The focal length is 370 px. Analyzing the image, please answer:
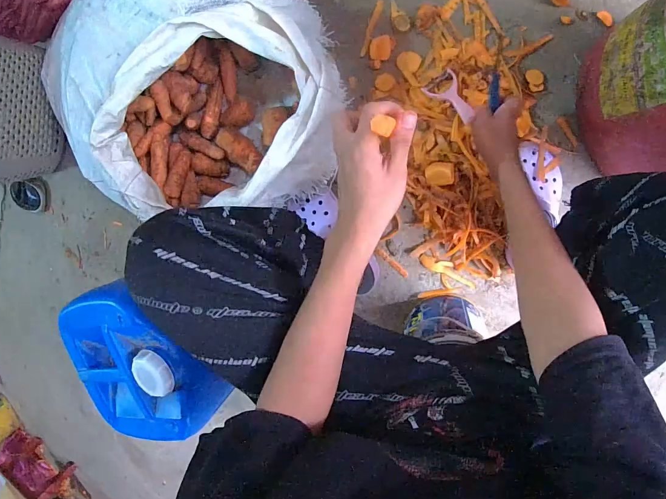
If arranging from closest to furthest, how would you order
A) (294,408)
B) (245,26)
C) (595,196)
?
(294,408)
(595,196)
(245,26)

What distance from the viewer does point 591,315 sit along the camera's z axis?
0.886 ft

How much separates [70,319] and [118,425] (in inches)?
8.16

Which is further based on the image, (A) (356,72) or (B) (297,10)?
(A) (356,72)

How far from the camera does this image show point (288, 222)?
53.7cm

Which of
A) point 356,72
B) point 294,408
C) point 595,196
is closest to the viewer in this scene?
point 294,408

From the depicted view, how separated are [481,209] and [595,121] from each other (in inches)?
10.64

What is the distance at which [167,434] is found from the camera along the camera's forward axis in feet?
1.65

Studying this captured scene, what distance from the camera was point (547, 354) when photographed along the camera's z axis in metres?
0.28

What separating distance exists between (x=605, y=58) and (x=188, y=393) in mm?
820

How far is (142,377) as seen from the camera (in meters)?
0.47

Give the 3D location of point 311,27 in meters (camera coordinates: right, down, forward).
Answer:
(-0.052, -0.397, 0.585)

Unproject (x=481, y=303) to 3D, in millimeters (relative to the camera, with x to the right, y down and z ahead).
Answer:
(288, 110, 684)

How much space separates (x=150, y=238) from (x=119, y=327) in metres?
0.25

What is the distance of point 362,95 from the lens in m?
0.65

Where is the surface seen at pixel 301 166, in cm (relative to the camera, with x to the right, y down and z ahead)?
(-5.6, -14.3, 63.4)

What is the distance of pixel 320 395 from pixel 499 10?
70.1 cm

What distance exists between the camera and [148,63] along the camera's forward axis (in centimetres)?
48.8

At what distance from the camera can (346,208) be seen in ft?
1.10

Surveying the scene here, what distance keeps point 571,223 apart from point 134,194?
0.72m

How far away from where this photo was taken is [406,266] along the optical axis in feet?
2.32

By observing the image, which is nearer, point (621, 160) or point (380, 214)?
point (380, 214)
